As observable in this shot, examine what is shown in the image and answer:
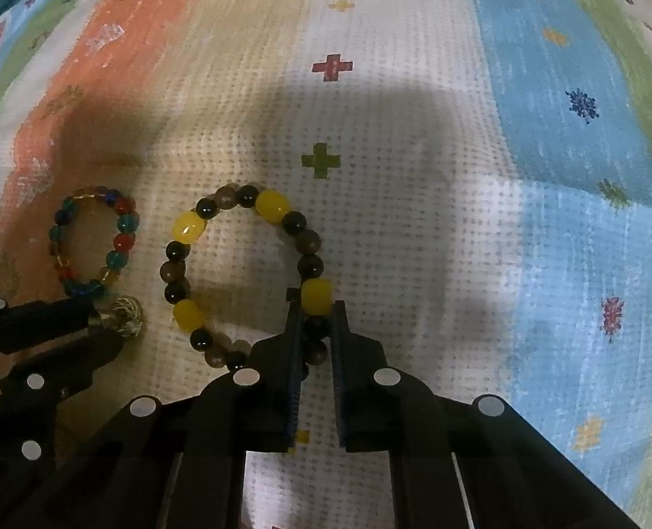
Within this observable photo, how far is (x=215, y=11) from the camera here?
0.17m

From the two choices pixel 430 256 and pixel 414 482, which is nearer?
pixel 414 482

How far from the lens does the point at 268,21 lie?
0.16m

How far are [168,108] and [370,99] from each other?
107 millimetres

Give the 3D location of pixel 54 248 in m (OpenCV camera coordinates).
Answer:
(-0.152, -0.005, 0.141)

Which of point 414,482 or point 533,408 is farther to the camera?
point 533,408

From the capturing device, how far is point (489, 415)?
0.214 feet

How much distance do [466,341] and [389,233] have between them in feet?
0.17

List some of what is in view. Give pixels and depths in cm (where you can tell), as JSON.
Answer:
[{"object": "striped cloth", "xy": [432, 107], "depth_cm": 13.5}, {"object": "yellow-and-dark bead bracelet", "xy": [241, 271]}]

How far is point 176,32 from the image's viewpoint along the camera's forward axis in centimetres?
16.5

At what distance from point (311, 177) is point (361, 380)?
0.09m

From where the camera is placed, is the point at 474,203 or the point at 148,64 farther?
the point at 148,64

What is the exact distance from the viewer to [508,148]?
0.13 m

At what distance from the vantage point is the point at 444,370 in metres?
0.12

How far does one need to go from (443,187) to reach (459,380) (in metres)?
0.08

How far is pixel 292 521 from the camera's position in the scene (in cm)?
10.9

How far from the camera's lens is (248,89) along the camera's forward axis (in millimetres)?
149

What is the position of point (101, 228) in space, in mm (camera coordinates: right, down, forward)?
(-115, -16, 143)
